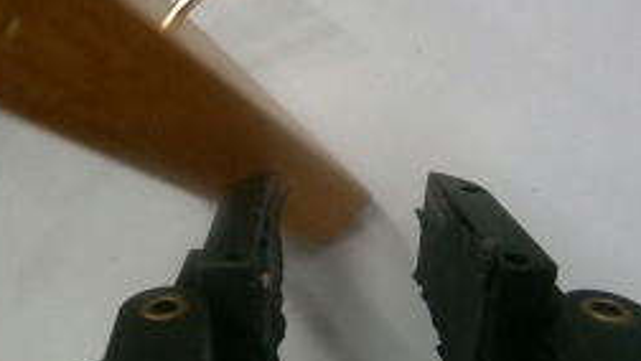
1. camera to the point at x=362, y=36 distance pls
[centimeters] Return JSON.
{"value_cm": 20}
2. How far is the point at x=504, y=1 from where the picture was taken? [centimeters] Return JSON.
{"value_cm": 21}
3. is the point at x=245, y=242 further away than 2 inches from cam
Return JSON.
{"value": true}
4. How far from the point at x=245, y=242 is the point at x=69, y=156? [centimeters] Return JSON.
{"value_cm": 12}
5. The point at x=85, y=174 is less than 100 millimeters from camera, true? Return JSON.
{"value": false}
